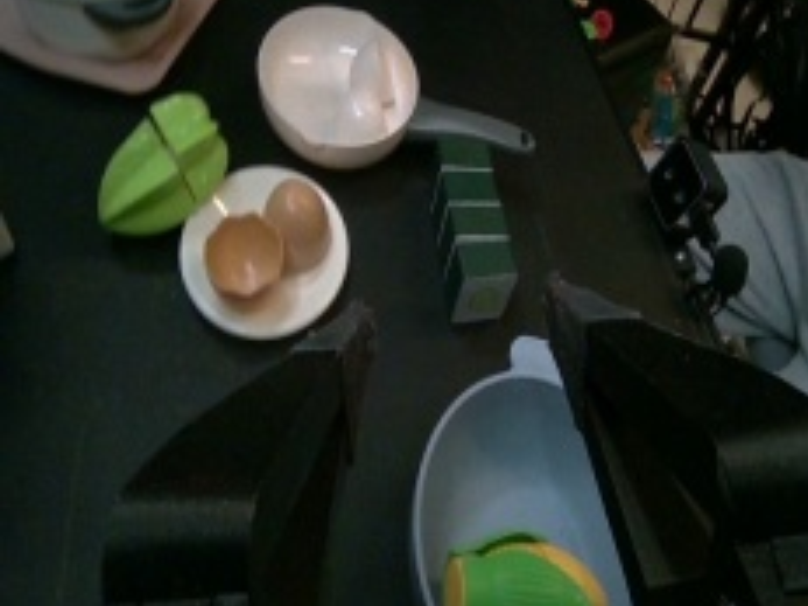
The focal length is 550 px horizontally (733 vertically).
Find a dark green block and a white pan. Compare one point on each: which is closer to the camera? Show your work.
Dark green block: pixel (466, 232), depth ≈ 33.7 cm
White pan: pixel (344, 85), depth ≈ 41.3 cm
Compare the depths: 33.7 < 41.3
Closer: dark green block
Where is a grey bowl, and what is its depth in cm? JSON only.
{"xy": [473, 485], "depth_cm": 28.2}
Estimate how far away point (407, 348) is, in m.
0.330
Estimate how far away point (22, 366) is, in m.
0.272
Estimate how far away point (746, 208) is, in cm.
72.3
